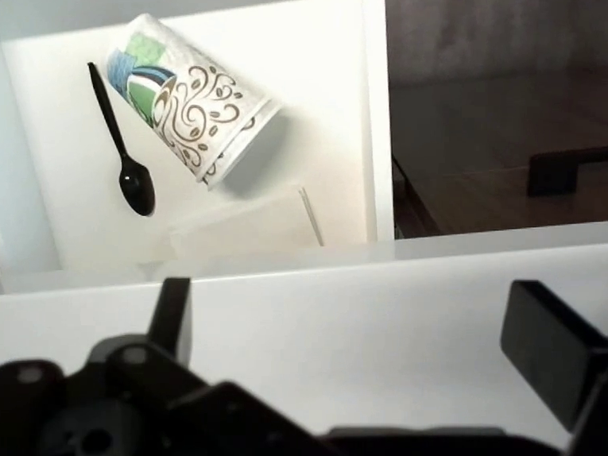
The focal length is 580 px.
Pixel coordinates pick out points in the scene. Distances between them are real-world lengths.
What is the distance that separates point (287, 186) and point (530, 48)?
86.1 centimetres

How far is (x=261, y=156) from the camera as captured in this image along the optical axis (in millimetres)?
506

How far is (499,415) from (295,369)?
15.0 cm

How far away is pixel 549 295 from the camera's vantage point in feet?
0.501

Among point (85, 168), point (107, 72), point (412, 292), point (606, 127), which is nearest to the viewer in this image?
point (412, 292)

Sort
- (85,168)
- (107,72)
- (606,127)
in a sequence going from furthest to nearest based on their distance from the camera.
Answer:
1. (606,127)
2. (85,168)
3. (107,72)

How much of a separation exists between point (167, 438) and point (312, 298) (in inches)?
11.93

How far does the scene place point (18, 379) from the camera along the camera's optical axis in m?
0.099

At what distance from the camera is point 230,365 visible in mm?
414

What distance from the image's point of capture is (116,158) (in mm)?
505

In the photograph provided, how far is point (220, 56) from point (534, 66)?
902 mm

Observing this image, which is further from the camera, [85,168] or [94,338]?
[85,168]

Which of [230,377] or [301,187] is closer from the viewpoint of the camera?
[230,377]

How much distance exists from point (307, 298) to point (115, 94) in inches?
9.73

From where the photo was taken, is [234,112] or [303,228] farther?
[303,228]

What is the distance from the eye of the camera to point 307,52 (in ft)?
1.568

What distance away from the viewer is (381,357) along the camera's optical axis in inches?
16.26

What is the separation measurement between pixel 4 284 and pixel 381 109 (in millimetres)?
301

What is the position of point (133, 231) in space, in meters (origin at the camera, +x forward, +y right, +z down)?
(0.529, -0.159, 0.003)

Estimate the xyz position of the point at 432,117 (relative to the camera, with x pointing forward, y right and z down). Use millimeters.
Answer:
(837, 175, -153)

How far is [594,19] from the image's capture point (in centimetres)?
117.0

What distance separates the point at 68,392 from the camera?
0.346ft

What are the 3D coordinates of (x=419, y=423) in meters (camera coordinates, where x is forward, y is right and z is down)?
(0.435, 0.083, 0.143)
